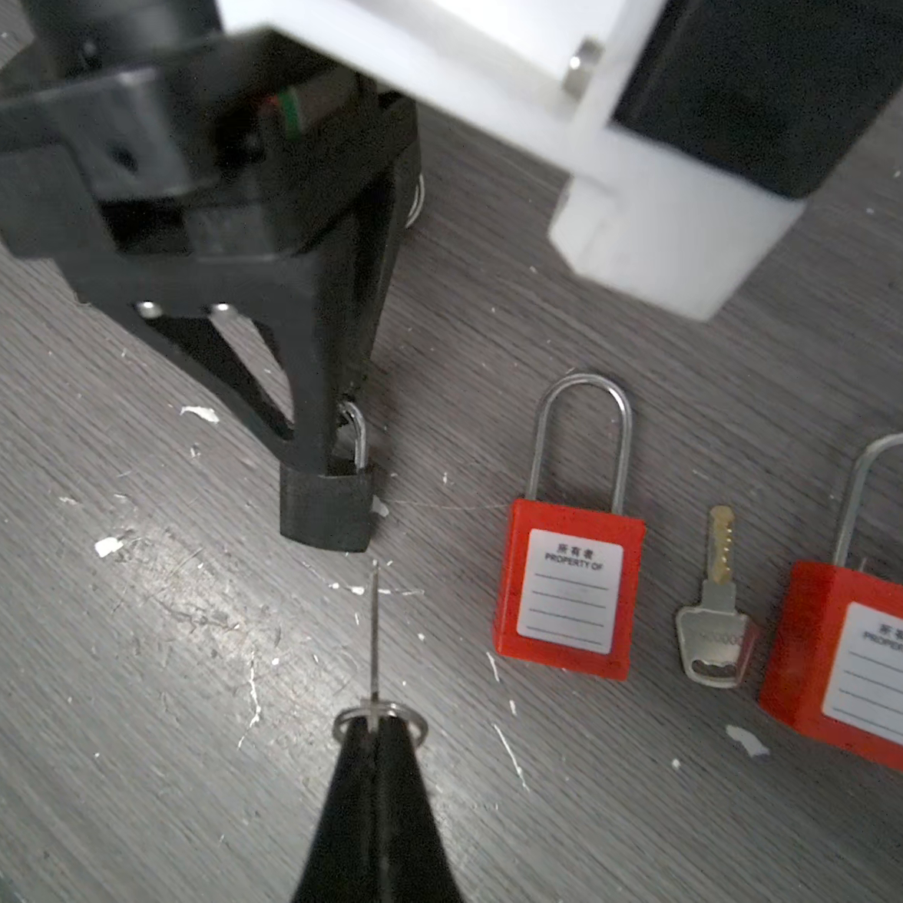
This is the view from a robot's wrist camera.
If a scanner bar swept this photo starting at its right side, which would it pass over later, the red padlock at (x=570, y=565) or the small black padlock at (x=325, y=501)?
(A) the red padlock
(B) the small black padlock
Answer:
B
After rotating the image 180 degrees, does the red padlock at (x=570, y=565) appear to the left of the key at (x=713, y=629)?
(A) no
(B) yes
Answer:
A
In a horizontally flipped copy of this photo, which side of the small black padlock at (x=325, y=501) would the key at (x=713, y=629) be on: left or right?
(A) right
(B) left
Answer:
B
